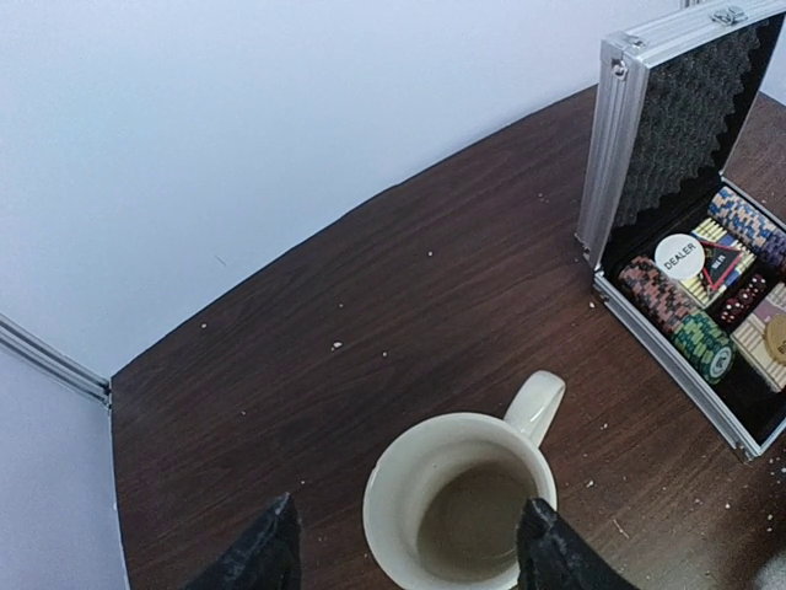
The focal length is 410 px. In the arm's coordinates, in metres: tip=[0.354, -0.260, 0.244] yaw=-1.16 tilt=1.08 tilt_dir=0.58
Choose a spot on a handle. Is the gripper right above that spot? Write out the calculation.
Handle: pixel (531, 412)
Where the gripper would land: (495, 548)
Offset right in the picture ≈ 0.034 m
Offset up in the picture ≈ 0.063 m
Picture right, in the arm's axes = (cos(yaw), sin(yaw)) = (cos(-1.16), sin(-1.16)) = (0.399, -0.917)
Picture up, in the arm's axes = (-sin(yaw), cos(yaw)) = (0.917, 0.399)
Move = offset right × picture right + offset up × picture up = 0.034 × (0.399, -0.917) + 0.063 × (0.917, 0.399) = (0.071, -0.006) m
Goal = tip + move = (0.354, -0.260) + (0.071, -0.006) = (0.425, -0.266) m
Distance to move = √(0.071² + (-0.006)²) = 0.071 m
Lined up (within 0.02 m)? 0.071 ≥ 0.02, so no
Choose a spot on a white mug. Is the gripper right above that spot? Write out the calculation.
White mug: pixel (448, 488)
Where the gripper would land: (495, 548)
Offset right in the picture ≈ -0.025 m
Offset up in the picture ≈ 0.042 m
Picture right, in the arm's axes = (cos(yaw), sin(yaw)) = (cos(-1.16), sin(-1.16)) = (0.399, -0.917)
Picture up, in the arm's axes = (-sin(yaw), cos(yaw)) = (0.917, 0.399)
Move = offset right × picture right + offset up × picture up = -0.025 × (0.399, -0.917) + 0.042 × (0.917, 0.399) = (0.029, 0.040) m
Goal = tip + move = (0.354, -0.260) + (0.029, 0.040) = (0.383, -0.220) m
Distance to move = √(0.029² + 0.040²) = 0.049 m
Lined up (within 0.02 m)? 0.049 ≥ 0.02, so no
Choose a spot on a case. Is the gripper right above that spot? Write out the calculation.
Case: pixel (680, 74)
Where the gripper would land: (495, 548)
Offset right in the picture ≈ 0.178 m
Offset up in the picture ≈ 0.225 m
Picture right, in the arm's axes = (cos(yaw), sin(yaw)) = (cos(-1.16), sin(-1.16)) = (0.399, -0.917)
Picture up, in the arm's axes = (-sin(yaw), cos(yaw)) = (0.917, 0.399)
Move = offset right × picture right + offset up × picture up = 0.178 × (0.399, -0.917) + 0.225 × (0.917, 0.399) = (0.277, -0.073) m
Goal = tip + move = (0.354, -0.260) + (0.277, -0.073) = (0.631, -0.333) m
Distance to move = √(0.277² + (-0.073)²) = 0.286 m
Lined up (within 0.02 m)? 0.286 ≥ 0.02, so no
